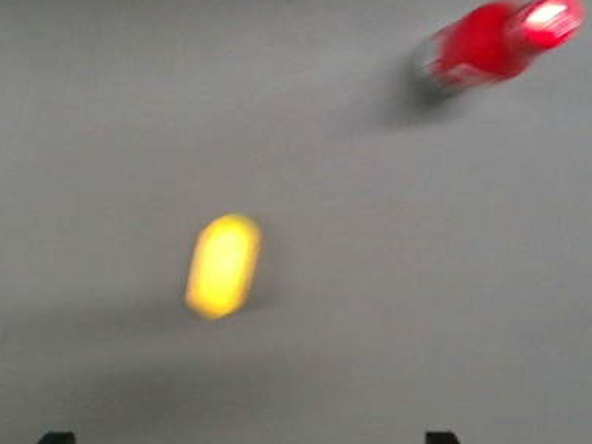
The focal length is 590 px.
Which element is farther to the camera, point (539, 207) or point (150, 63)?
point (539, 207)

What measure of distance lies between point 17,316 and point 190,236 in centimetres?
16.5

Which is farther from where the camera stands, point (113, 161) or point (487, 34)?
point (113, 161)

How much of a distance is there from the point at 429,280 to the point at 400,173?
0.322 ft

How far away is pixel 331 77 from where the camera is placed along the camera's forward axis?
48.8 centimetres

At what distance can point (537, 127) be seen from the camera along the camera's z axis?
0.506 m

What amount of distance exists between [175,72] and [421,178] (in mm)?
222

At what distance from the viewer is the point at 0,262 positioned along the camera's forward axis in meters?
0.489

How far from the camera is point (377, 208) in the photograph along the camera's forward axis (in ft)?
1.662

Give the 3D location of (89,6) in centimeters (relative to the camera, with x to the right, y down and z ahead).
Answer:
(-16.4, -17.1, 46.7)

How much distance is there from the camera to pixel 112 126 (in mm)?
481

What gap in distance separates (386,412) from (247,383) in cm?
13.0

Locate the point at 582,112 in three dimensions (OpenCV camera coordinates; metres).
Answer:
(0.242, -0.093, 0.507)

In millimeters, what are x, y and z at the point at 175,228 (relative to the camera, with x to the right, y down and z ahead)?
(-102, 6, 496)

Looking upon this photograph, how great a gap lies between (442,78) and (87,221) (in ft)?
1.011

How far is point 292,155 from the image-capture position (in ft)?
1.623

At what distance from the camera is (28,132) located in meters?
0.476

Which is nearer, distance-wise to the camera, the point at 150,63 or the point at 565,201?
the point at 150,63

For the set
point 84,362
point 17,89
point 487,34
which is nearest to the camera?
point 487,34

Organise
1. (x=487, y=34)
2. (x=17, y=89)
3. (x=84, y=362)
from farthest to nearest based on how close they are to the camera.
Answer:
(x=84, y=362), (x=17, y=89), (x=487, y=34)

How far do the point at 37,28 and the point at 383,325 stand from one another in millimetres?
379

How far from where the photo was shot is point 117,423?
0.518 meters

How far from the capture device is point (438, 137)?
1.646 ft
